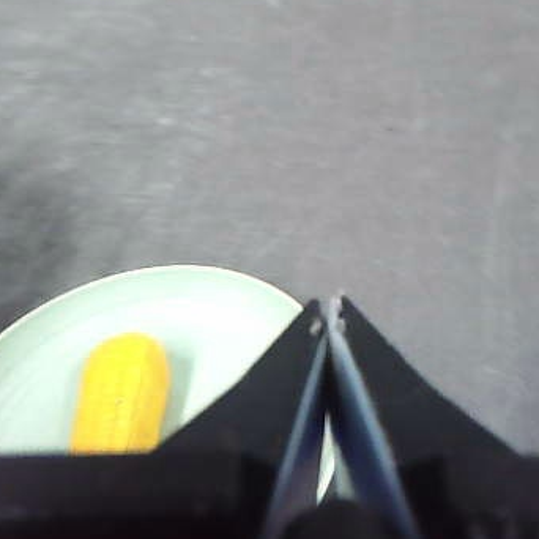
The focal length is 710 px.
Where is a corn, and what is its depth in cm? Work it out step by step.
Position in the image: (122, 391)
Edges: (78, 387), (166, 402)
Apparent span = √((166 - 78)² + (402 - 387)²) = 89 px
Physical span ≈ 4.2 cm
Distance from the camera = focal length × physical span / apparent span = 710 × 4.2 / 89 = 33.5 cm
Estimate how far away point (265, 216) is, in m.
0.490
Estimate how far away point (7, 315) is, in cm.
43.0
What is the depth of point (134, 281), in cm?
41.5
